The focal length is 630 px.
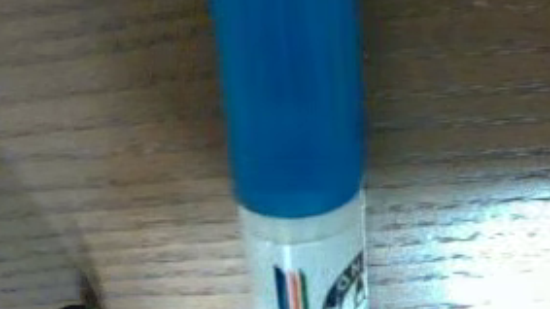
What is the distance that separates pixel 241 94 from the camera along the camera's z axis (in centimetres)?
6.5

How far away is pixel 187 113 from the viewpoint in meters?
0.079

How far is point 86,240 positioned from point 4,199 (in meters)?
0.011

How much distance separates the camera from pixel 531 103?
0.229ft

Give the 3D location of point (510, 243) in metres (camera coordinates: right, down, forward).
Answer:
(0.031, 0.012, 0.081)

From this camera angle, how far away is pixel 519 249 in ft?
0.265

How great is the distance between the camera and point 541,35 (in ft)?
0.216

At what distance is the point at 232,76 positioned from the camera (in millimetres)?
65

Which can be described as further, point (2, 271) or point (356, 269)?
point (2, 271)

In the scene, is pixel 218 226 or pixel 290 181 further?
pixel 218 226

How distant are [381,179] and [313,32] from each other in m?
0.025

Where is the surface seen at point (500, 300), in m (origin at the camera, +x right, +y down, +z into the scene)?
(0.032, 0.021, 0.086)

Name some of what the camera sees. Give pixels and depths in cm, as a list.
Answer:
- blue cap (284, 34): 6.1 cm

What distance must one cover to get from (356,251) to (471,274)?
0.85 inches

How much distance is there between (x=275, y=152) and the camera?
66 mm

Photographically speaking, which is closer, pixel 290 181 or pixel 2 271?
pixel 290 181

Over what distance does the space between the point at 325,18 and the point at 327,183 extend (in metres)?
0.017

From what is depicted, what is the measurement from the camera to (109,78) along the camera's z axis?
79mm
